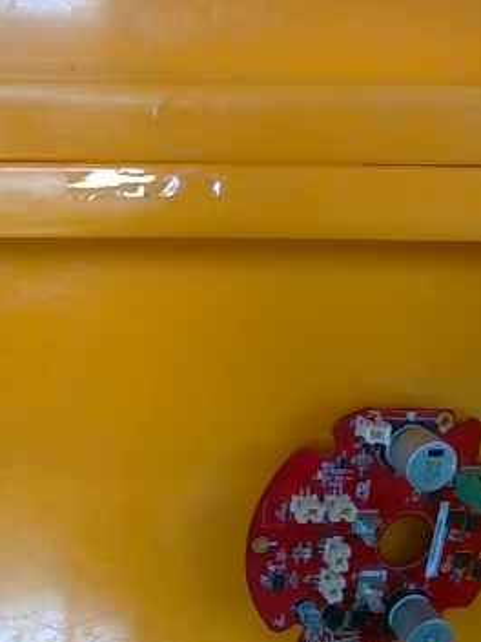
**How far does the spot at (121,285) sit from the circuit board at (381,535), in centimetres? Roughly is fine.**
11 cm

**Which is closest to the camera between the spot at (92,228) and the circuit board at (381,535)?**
the spot at (92,228)

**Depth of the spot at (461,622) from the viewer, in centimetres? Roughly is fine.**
26 cm

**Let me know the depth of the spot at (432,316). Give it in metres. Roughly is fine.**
0.23 m

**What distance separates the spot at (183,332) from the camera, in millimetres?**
218 mm

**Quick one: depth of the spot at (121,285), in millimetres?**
212 mm

